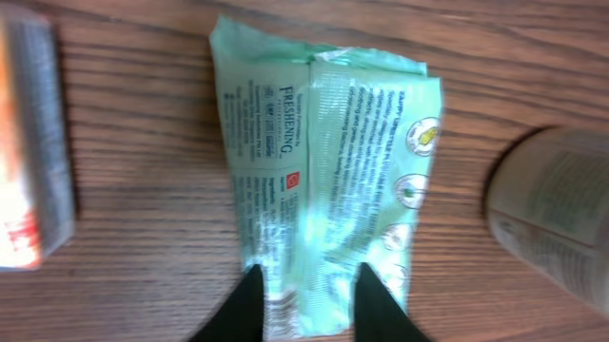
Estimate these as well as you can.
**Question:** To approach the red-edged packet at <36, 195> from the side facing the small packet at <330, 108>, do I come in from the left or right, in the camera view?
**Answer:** right

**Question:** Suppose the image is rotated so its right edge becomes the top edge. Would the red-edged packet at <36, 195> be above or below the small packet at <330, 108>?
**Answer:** below

